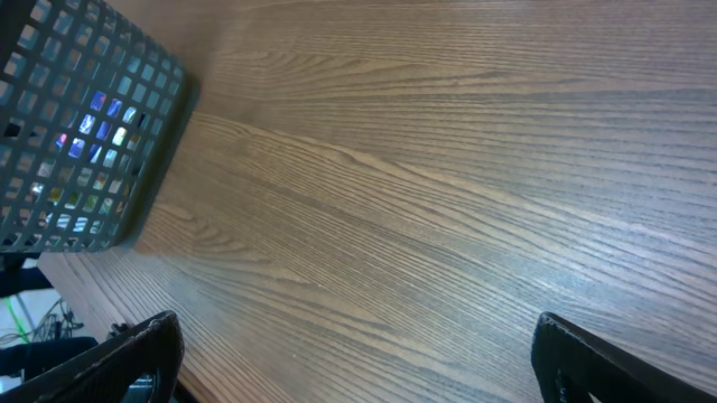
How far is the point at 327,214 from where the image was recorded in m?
0.438

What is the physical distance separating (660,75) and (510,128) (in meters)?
0.122

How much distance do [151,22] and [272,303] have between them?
0.758 meters

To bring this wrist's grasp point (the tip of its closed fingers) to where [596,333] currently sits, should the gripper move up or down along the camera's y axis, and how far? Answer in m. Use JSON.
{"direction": "down", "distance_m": 0.069}

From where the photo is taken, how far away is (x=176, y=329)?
3.64 inches

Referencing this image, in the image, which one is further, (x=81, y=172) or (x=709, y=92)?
(x=81, y=172)

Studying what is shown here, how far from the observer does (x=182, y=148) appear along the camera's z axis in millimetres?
630

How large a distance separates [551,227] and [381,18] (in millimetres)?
339

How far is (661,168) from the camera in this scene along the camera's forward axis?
28.6 cm

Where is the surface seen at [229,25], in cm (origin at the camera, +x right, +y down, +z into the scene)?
(-23.1, -32.0, 66.1)

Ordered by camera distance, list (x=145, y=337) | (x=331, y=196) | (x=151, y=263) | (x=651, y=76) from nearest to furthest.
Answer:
1. (x=145, y=337)
2. (x=651, y=76)
3. (x=331, y=196)
4. (x=151, y=263)

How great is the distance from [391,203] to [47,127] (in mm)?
452

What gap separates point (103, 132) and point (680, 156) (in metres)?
0.665

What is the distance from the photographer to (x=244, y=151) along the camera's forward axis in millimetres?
543

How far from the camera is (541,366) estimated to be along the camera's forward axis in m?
0.091

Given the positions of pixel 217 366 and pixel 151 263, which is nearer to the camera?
pixel 217 366

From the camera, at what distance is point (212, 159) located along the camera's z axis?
22.80 inches

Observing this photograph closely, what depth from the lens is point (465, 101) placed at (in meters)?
0.385

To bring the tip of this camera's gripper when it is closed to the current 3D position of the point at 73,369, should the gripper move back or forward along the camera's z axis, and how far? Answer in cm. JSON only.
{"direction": "back", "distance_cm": 3.1}

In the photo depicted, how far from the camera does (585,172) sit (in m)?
0.312

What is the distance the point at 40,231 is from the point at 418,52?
1.828 feet

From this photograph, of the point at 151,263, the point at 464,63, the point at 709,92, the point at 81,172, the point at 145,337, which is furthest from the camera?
the point at 151,263

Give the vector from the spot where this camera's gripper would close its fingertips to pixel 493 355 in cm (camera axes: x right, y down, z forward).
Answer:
(11.9, 9.9, 21.6)

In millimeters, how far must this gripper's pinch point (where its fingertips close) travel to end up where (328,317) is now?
322

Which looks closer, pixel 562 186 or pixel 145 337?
pixel 145 337

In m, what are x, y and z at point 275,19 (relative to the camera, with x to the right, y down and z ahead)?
(-0.132, -0.296, 0.594)

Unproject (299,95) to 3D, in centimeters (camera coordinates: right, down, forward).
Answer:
(-7.9, -14.8, 51.6)
